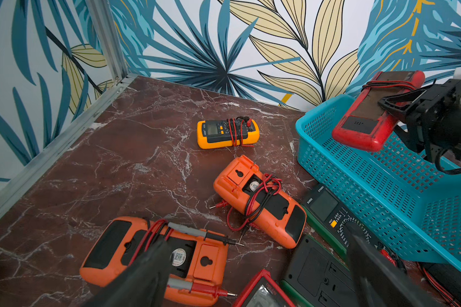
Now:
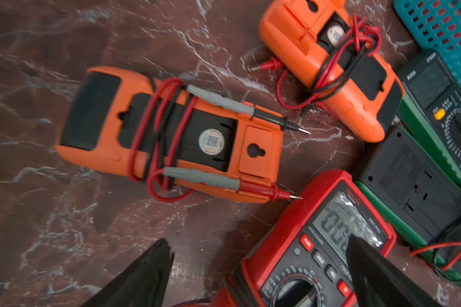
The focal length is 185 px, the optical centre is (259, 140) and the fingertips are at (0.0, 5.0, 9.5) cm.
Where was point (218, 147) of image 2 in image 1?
[181, 260]
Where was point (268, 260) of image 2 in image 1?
out of view
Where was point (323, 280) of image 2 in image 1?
out of view
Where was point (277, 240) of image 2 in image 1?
out of view
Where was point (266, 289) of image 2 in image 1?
out of view
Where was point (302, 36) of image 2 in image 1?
[233, 189]
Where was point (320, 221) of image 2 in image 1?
out of view
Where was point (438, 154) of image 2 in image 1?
[342, 252]
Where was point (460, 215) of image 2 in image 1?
[363, 300]
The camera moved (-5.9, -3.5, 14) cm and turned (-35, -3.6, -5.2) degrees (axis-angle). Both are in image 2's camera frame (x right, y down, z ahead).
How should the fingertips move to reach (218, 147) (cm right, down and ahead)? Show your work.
In image 1: (181, 260)
Lens distortion: small, but non-square pixels can throw off triangulation
Estimated depth ~ 15.4 cm
Right of the camera = (x - centre x) * depth / focal length = (218 - 259) * 15.4 / 185 = -3.4 cm
Down from the camera = (y - centre y) * depth / focal length = (147 - 140) * 15.4 / 185 = 0.6 cm
Offset = (right, down, depth) - fingertips = (-3.4, 0.6, 15.4) - (0.0, 5.0, 9.5) = (-3.4, -4.4, 5.9) cm
Is that point where the fingertips would close? no
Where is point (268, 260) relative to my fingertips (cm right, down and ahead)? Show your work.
In image 1: out of view, so can't triangulate
Estimated depth ~ 14.2 cm
Right of the camera ~ 0.7 cm
Down from the camera ~ 8.6 cm
Offset = (right, down, depth) - fingertips = (0.7, 8.6, 14.2) - (0.0, 5.0, 9.5) = (0.7, 3.6, 4.7) cm
Is that point where the fingertips would close? no
